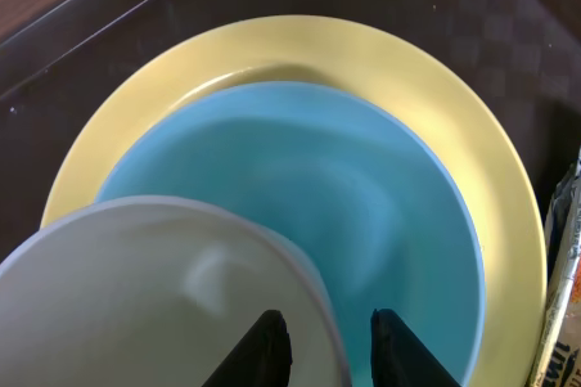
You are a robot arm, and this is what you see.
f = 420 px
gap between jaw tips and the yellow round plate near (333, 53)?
4.4 in

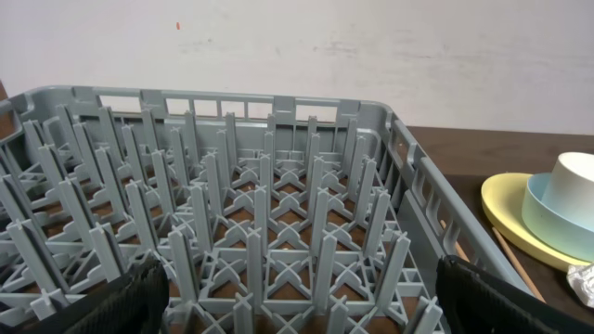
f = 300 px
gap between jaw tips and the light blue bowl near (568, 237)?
14.0 in

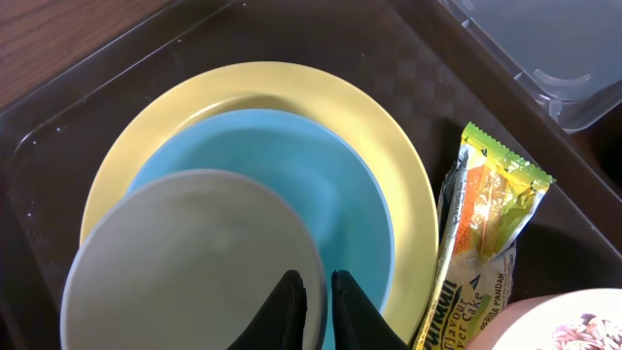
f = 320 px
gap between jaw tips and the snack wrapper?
4.8 in

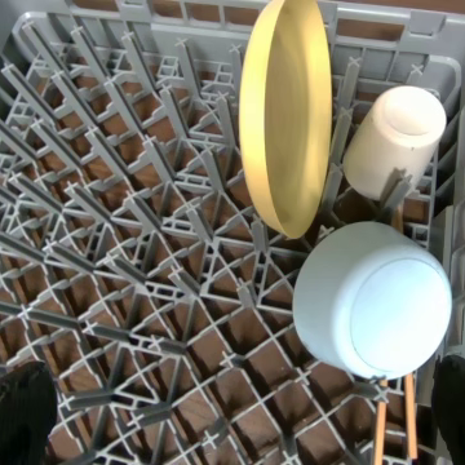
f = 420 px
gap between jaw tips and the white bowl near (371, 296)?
8.0 in

